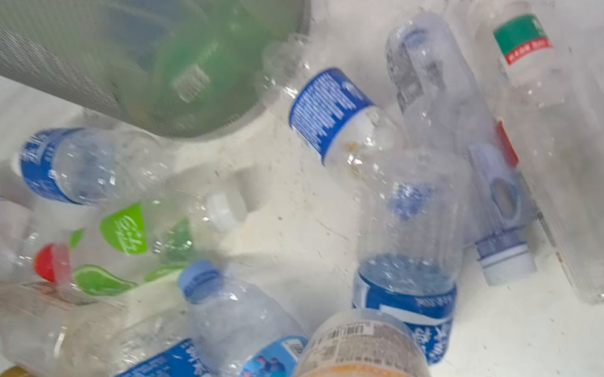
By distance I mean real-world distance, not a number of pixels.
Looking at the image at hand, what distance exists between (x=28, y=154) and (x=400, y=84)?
0.332 meters

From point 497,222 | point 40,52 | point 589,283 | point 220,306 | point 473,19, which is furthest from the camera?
point 220,306

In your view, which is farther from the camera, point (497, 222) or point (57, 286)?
point (57, 286)

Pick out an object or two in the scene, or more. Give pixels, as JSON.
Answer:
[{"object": "orange-labelled bottle", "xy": [354, 354]}]

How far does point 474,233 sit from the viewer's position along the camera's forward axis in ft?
0.895

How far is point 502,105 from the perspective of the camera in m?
0.262

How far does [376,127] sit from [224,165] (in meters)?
0.159

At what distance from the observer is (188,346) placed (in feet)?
1.057

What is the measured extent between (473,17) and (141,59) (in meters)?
0.225

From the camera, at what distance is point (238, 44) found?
306 millimetres

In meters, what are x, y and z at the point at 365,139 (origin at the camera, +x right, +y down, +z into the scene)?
(0.045, -0.031, 0.278)

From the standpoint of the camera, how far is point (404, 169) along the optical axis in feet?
0.896

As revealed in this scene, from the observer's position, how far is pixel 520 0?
0.878ft

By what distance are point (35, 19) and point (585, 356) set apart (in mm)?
364

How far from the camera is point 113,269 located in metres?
0.337

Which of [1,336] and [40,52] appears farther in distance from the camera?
[1,336]

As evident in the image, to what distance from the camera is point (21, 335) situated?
360 mm

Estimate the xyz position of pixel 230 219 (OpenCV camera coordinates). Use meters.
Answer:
(-0.053, 0.023, 0.326)
